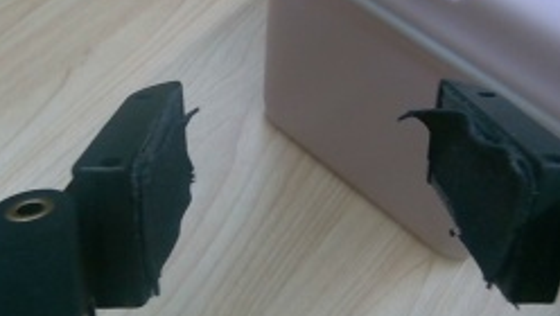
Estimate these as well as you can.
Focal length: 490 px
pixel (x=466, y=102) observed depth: 0.10m
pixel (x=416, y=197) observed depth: 0.24m
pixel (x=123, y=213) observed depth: 0.08m
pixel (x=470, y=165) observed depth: 0.09m
